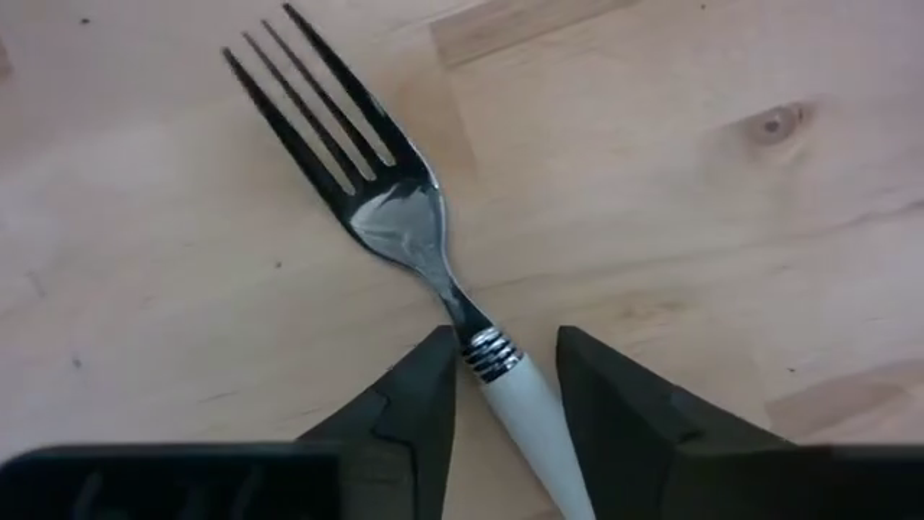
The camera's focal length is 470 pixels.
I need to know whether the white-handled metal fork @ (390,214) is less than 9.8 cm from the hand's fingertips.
Yes.
